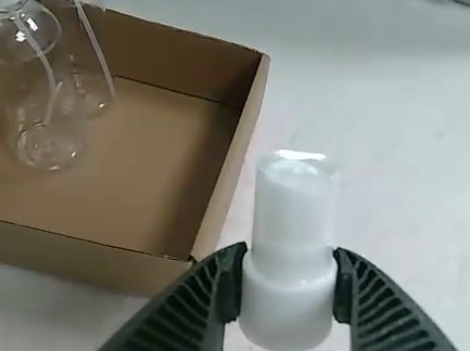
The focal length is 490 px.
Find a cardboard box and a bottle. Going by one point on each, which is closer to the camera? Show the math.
Cardboard box: pixel (119, 221), depth ~ 28.4 cm
Bottle: pixel (18, 55), depth ~ 23.2 cm
Comparison: 23.2 < 28.4
Answer: bottle
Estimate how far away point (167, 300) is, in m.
0.11
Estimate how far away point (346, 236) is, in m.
0.30
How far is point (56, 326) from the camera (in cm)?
24.5
